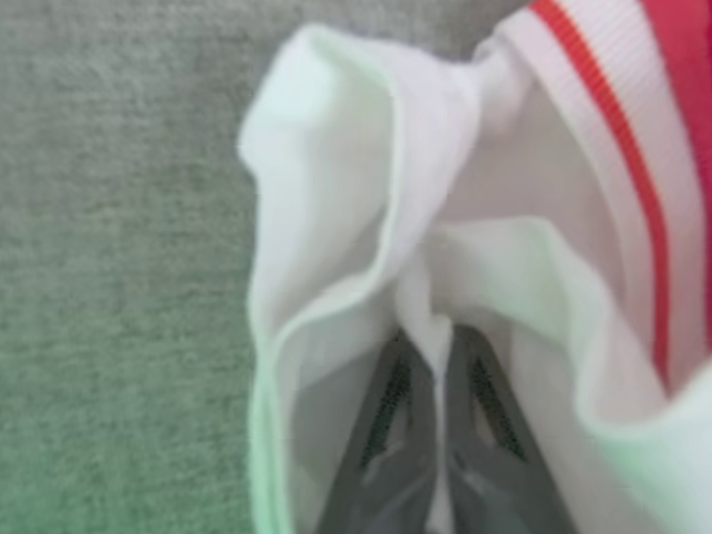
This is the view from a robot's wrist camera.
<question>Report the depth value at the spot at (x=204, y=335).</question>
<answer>Along the camera's viewing axis, the spot at (x=204, y=335) is 0.097 meters out.</answer>
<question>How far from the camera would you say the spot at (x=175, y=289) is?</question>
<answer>The spot at (x=175, y=289) appears at a camera distance of 0.096 meters.</answer>
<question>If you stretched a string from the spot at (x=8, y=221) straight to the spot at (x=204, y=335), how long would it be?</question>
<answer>The distance of the spot at (x=8, y=221) from the spot at (x=204, y=335) is about 0.026 meters.</answer>
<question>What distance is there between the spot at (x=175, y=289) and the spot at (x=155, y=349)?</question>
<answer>The spot at (x=175, y=289) and the spot at (x=155, y=349) sit about 0.008 meters from each other.</answer>
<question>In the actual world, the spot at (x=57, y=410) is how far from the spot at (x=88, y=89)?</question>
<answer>The spot at (x=57, y=410) and the spot at (x=88, y=89) sit about 0.038 meters from each other.</answer>
